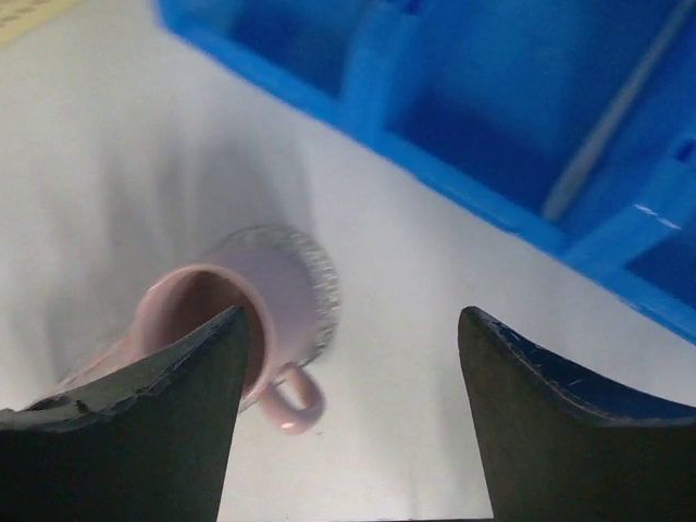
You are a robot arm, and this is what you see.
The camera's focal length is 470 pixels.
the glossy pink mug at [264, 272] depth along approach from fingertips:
0.104 m
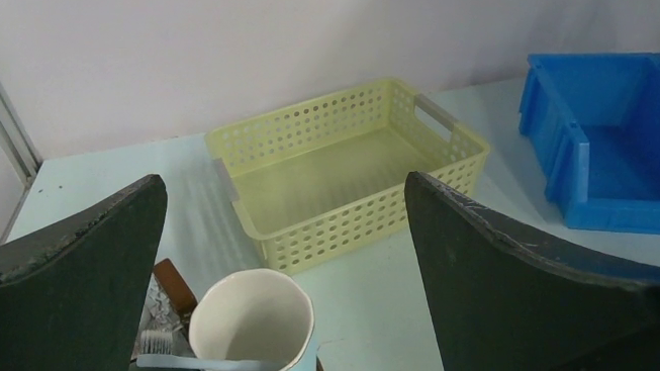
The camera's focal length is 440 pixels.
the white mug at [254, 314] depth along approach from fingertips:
0.022 m
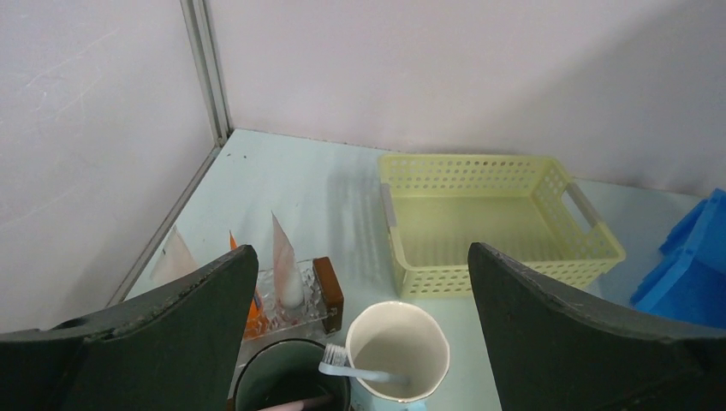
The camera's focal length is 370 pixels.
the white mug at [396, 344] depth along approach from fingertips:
0.038 m
